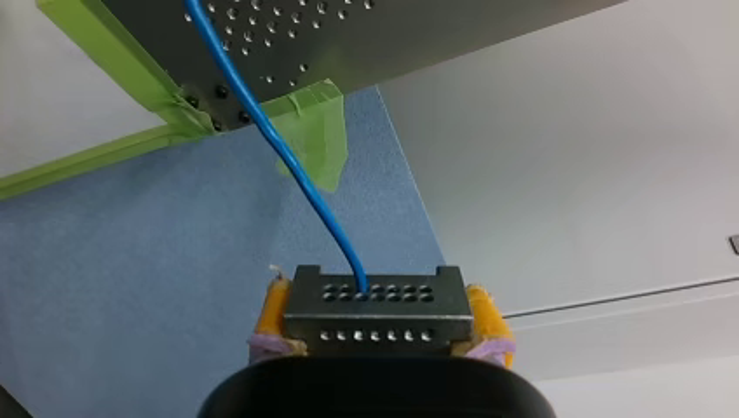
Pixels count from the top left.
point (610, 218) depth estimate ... 74cm
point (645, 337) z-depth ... 79cm
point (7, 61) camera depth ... 40cm
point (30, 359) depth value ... 73cm
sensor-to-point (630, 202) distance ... 74cm
